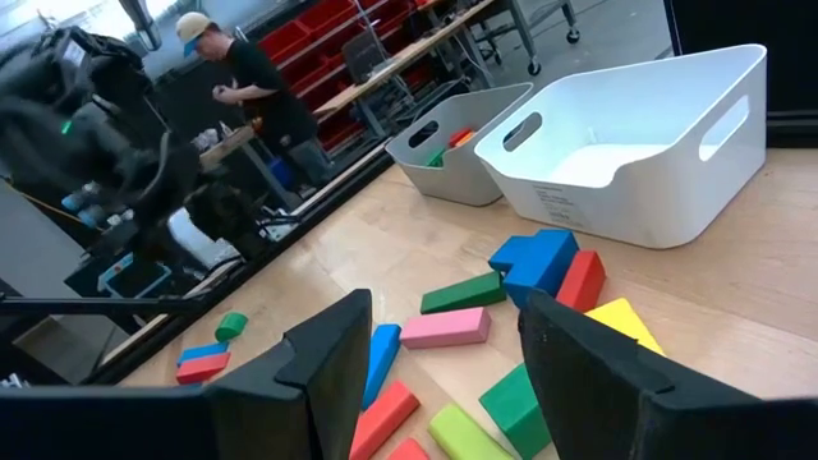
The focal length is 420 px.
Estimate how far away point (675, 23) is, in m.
1.311
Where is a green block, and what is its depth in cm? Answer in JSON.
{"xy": [509, 403], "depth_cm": 23.1}
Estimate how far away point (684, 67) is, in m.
0.319
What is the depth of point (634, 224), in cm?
29.0
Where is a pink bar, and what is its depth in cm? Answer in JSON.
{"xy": [453, 327], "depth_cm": 32.5}
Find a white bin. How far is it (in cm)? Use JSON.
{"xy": [657, 166], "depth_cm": 24.9}
